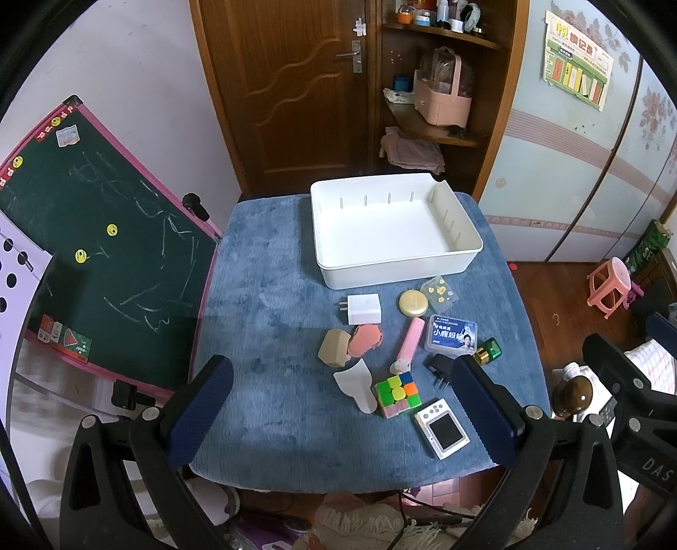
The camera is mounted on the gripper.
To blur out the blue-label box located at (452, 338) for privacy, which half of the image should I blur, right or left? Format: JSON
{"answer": "right"}
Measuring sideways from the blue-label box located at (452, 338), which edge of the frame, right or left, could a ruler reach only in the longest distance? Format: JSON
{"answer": "left"}
